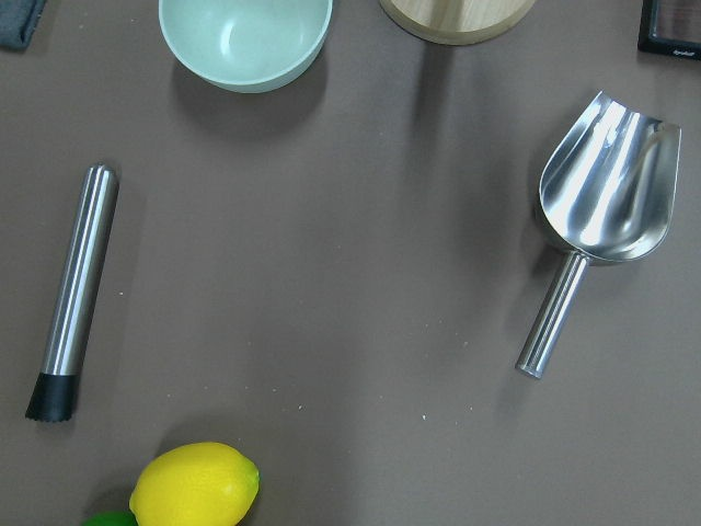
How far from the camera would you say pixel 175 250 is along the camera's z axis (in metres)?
0.42

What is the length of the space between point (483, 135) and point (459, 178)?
1.66 inches

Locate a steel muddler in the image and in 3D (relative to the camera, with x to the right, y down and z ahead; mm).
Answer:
(73, 284), at (-221, 19, 403)

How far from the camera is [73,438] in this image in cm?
40.7

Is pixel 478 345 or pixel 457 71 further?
pixel 457 71

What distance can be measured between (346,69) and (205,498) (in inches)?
13.87

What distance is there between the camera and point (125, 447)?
0.40 metres

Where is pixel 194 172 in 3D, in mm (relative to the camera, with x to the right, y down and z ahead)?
(-133, -75, 430)

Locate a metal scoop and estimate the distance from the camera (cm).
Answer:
(596, 209), 38.4 cm

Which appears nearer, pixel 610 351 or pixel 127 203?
pixel 610 351

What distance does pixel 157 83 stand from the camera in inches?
17.44

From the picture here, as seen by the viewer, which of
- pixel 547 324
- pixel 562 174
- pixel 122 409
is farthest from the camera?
pixel 122 409

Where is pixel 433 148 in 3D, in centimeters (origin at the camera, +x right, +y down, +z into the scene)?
(6.9, -9.4, 42.2)

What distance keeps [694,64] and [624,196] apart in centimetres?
14.4

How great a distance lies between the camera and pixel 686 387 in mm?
387

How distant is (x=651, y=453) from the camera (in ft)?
1.25

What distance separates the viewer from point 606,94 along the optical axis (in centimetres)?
39.9

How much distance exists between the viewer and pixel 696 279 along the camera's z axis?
1.302ft

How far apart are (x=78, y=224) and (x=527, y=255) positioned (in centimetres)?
36.4
